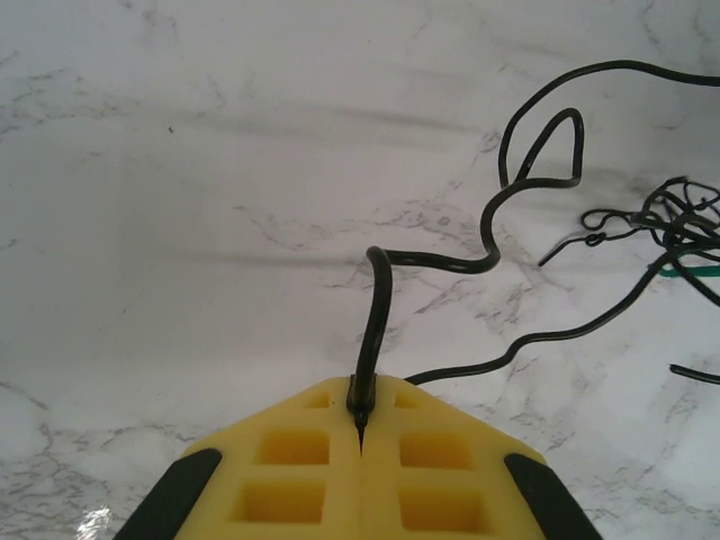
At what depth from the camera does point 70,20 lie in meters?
0.155

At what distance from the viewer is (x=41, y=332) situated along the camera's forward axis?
0.147 metres

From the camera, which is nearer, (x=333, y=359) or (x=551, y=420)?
(x=333, y=359)

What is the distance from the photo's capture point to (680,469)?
0.216 metres

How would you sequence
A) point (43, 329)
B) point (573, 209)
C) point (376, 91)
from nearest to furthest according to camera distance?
point (43, 329) < point (376, 91) < point (573, 209)

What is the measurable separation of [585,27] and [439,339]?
17.2 cm

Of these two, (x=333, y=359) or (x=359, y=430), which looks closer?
(x=359, y=430)

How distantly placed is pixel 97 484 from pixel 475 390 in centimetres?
14.7

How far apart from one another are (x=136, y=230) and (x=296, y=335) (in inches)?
2.74

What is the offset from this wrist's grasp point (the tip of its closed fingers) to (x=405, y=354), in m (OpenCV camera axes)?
(0.019, 0.006, 0.086)

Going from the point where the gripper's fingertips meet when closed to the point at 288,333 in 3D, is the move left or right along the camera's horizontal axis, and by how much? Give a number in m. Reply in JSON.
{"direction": "left", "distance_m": 0.028}

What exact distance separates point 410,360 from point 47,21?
0.600 ft

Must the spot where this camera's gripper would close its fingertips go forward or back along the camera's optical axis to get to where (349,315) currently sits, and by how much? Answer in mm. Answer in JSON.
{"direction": "forward", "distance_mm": 81}

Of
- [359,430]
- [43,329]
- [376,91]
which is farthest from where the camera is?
[376,91]

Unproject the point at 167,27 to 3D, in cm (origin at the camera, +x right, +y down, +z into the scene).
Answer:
(-7.2, -9.1, 16.3)

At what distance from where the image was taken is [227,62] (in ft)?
0.554

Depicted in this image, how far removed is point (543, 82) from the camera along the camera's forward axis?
0.208 meters

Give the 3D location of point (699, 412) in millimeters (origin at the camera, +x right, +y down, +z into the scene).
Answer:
(174, 73, 222)

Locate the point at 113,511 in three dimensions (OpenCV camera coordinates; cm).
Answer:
(-8.4, 8.3, 15.0)

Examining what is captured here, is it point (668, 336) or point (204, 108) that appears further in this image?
point (668, 336)

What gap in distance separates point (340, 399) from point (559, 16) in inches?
8.77

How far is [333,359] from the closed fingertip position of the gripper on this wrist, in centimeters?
7.9

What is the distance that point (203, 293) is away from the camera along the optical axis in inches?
6.36

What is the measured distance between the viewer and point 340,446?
6.6cm

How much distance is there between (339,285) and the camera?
17.5 centimetres

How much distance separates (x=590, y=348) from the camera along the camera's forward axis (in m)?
0.206

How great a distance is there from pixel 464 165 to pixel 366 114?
49 mm
